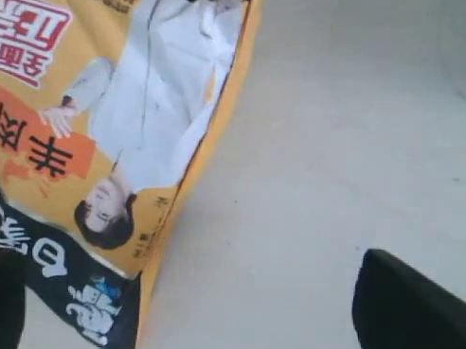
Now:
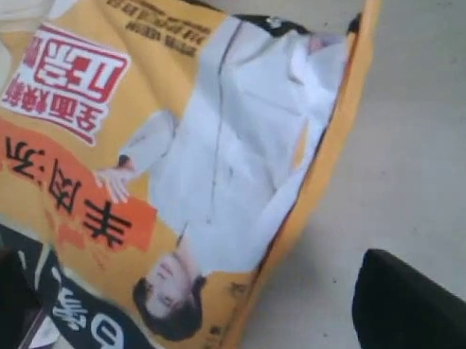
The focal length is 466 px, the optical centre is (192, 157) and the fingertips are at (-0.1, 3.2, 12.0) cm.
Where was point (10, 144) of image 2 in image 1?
out of view
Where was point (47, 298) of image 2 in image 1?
out of view
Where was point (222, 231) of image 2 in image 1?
[150, 155]
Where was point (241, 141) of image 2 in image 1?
[165, 82]
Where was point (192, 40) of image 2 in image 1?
[126, 0]
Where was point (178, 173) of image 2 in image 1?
[114, 109]
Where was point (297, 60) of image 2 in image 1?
[207, 19]
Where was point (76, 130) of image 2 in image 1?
[22, 75]
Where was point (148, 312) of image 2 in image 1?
[87, 228]
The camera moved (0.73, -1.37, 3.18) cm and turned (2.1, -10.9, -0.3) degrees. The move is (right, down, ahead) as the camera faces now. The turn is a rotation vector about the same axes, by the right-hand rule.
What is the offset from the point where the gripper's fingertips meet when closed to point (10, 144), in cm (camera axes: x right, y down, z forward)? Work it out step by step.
In image 1: out of view, so can't triangulate
Depth ≈ 15.0 cm
Right of the camera = (x − centre x) × depth / focal length = (10 − 192) × 15.0 / 466 = -5.9 cm
Down from the camera = (y − centre y) × depth / focal length = (144 − 157) × 15.0 / 466 = -0.4 cm
From the fingertips = (right, down, depth) − fingertips = (-5.9, -0.4, 15.0) − (-0.1, 3.2, 12.0) = (-5.8, -3.6, 3.0) cm
If I closed now, would that point be between the fingertips? no
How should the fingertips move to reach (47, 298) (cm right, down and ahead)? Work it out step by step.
In image 1: out of view, so can't triangulate
Depth ≈ 17.0 cm
Right of the camera = (x − centre x) × depth / focal length = (47 − 192) × 17.0 / 466 = -5.3 cm
Down from the camera = (y − centre y) × depth / focal length = (298 − 157) × 17.0 / 466 = 5.1 cm
From the fingertips = (right, down, depth) − fingertips = (-5.3, 5.1, 17.0) − (-0.1, 3.2, 12.0) = (-5.2, 1.9, 5.0) cm
If I closed now, would that point be between the fingertips? no
